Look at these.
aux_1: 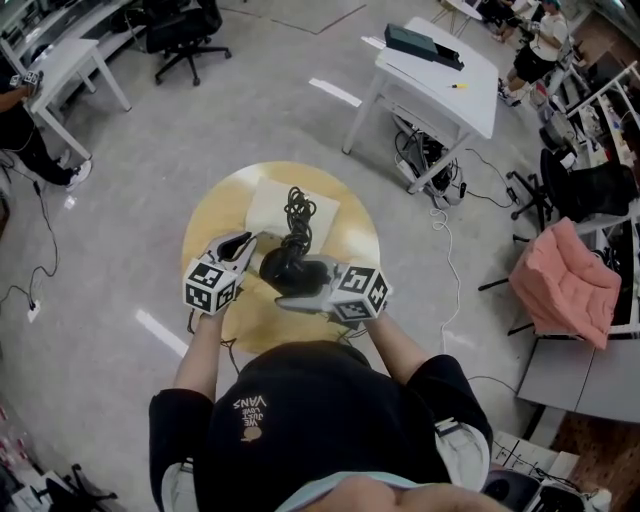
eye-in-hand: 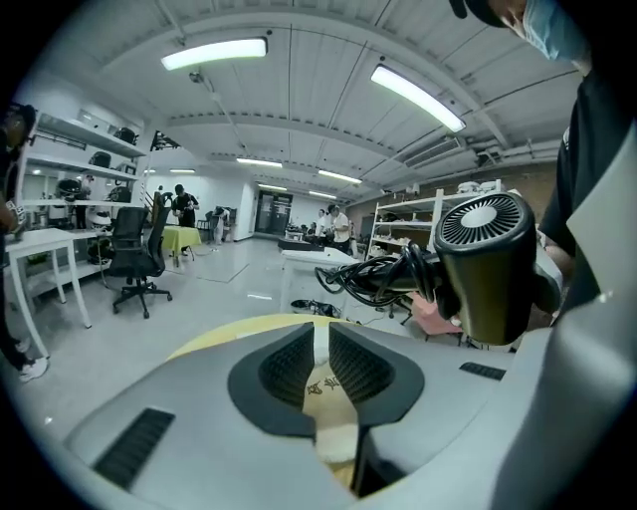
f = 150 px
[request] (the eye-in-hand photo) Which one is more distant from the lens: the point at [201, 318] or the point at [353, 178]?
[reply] point at [353, 178]
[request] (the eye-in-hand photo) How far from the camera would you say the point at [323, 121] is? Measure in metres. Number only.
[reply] 2.27
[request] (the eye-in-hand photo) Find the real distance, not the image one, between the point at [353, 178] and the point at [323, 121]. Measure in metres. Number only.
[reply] 2.03
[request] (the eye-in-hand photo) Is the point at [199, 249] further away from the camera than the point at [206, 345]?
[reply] yes
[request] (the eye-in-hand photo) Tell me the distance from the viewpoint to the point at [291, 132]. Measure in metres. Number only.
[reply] 2.74
